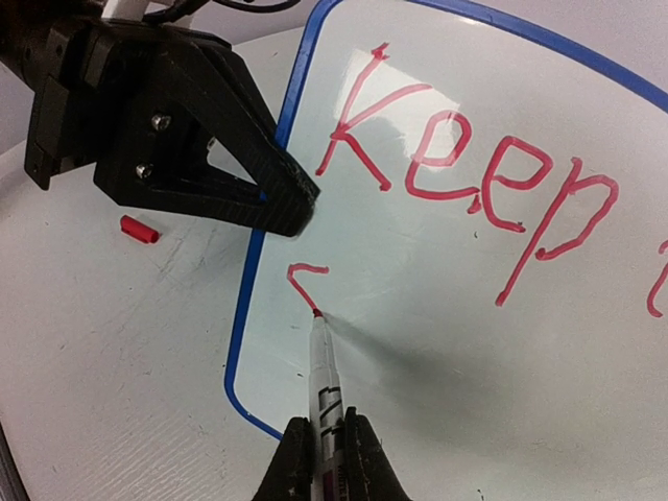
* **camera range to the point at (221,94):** 11 cm
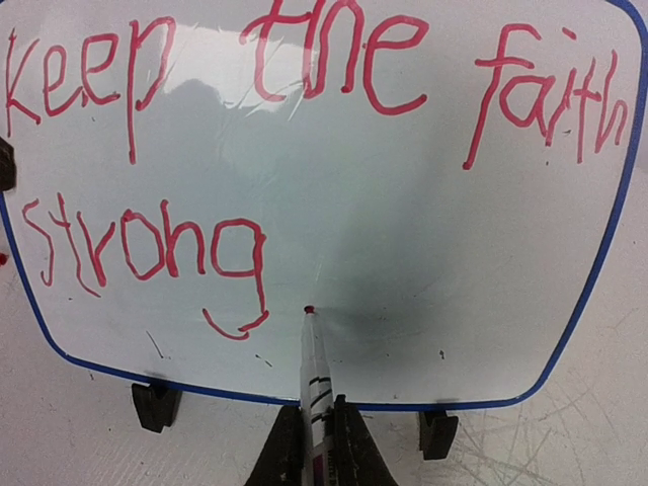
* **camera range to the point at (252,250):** 13 cm
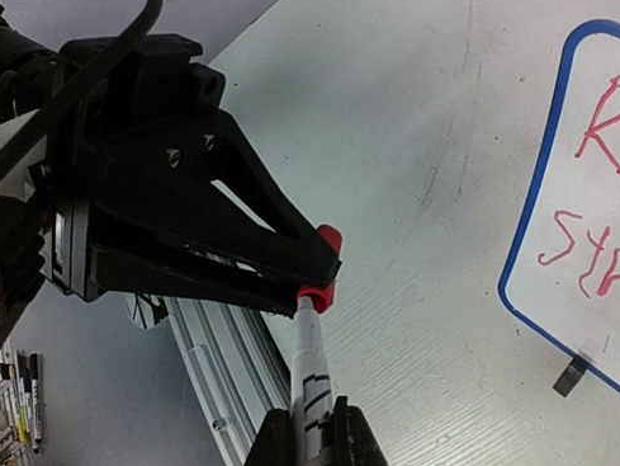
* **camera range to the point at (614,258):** 20 cm
